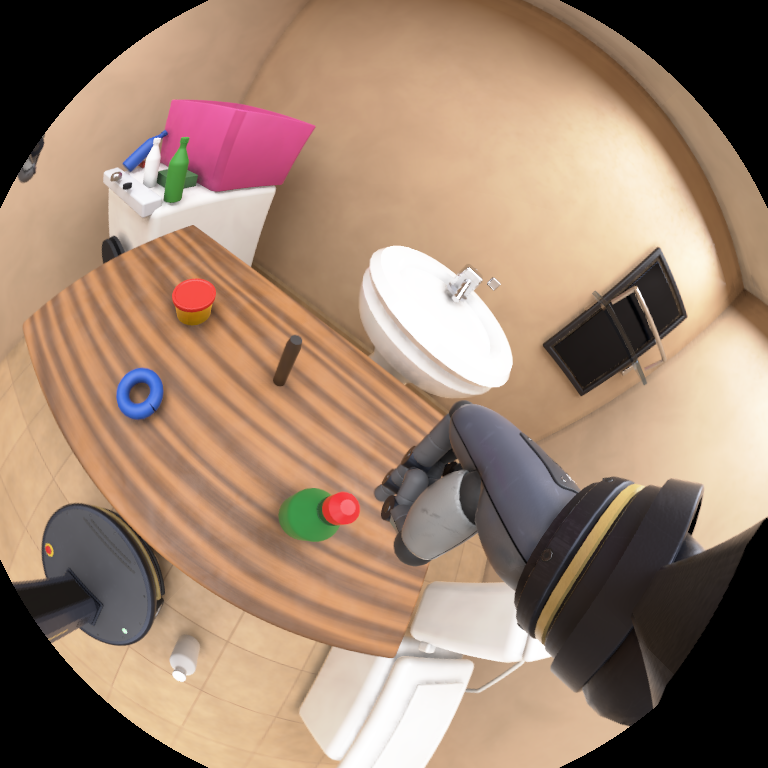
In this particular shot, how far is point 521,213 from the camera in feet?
3.10

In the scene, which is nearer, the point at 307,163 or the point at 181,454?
the point at 181,454

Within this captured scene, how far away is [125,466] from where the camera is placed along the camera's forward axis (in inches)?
8.87

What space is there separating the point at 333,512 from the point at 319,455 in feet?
0.73

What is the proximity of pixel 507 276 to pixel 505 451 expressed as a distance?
1.41 m

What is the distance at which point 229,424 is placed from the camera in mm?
367

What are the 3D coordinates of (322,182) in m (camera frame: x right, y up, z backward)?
(-0.366, 1.198, -1.150)

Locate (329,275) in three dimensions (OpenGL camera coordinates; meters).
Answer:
(-0.363, 0.723, -1.564)

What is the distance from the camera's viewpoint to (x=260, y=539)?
30.1 cm

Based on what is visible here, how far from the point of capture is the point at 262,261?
164.5 centimetres

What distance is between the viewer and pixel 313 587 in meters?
0.30

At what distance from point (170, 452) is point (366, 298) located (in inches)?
22.54

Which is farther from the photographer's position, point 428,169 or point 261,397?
point 428,169

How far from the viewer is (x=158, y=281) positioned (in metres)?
0.39

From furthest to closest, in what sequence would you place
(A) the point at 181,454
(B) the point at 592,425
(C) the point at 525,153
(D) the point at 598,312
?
(B) the point at 592,425, (D) the point at 598,312, (C) the point at 525,153, (A) the point at 181,454

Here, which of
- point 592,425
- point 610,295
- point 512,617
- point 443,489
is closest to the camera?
point 443,489

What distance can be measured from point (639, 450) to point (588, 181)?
4.967ft

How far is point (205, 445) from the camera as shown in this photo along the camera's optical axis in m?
0.33

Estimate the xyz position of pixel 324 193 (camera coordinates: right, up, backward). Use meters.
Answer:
(-0.356, 1.140, -1.196)

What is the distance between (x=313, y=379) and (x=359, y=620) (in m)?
0.47

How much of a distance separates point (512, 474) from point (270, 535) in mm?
378

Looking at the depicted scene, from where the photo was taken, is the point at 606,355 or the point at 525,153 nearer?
the point at 525,153

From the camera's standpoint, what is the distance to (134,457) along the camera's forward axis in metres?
0.24
